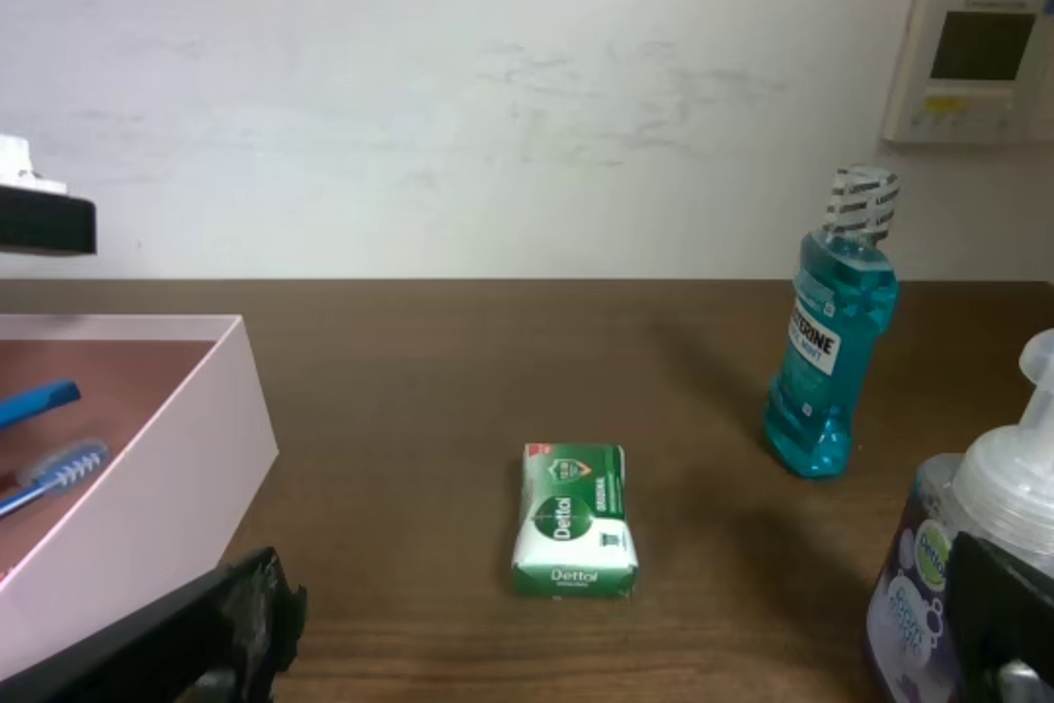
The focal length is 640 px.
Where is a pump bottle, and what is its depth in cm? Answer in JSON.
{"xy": [1029, 495], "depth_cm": 19.2}
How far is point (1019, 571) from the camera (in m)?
0.075
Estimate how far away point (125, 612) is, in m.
0.222
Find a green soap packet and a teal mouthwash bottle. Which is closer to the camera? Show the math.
Green soap packet: pixel (572, 559), depth ≈ 28.5 cm
Teal mouthwash bottle: pixel (846, 280), depth ≈ 32.8 cm
Compare the depths: 28.5 < 32.8
Closer: green soap packet
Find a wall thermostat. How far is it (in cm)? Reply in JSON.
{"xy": [990, 86], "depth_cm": 56.8}
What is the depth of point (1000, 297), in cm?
64.1
